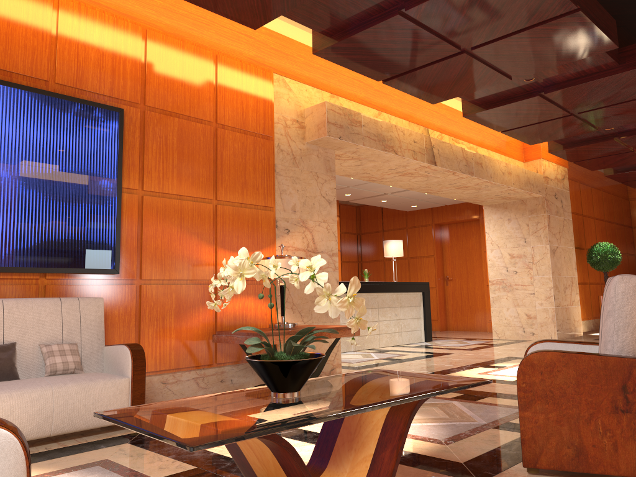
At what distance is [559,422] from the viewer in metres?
2.65

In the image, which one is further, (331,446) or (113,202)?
(113,202)

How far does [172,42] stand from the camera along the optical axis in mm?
5373

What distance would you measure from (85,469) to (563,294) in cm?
985

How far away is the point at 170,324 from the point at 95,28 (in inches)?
106

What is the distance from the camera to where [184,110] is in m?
5.38

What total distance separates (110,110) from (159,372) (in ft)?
7.67

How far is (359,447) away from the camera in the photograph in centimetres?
237

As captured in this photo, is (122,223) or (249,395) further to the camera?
(122,223)

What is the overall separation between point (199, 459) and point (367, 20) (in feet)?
12.5

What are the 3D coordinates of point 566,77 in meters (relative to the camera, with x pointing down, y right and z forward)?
(-1.63, 2.92, 6.46)

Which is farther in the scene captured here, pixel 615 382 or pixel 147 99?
pixel 147 99

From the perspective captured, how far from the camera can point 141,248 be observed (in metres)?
4.89

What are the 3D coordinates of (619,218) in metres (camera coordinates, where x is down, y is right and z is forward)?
(0.05, 8.24, 15.03)

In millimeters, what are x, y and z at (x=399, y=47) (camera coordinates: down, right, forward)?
(-1646, 796, 5361)

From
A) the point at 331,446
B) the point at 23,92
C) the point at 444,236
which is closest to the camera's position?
the point at 331,446

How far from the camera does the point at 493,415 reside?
4051mm

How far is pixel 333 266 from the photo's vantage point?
22.0 feet

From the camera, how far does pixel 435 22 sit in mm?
4894

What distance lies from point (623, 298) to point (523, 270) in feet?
28.3

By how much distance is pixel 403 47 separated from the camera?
5.36 m

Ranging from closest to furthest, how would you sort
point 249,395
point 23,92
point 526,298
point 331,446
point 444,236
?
point 249,395
point 331,446
point 23,92
point 526,298
point 444,236

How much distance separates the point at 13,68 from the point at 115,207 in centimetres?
132
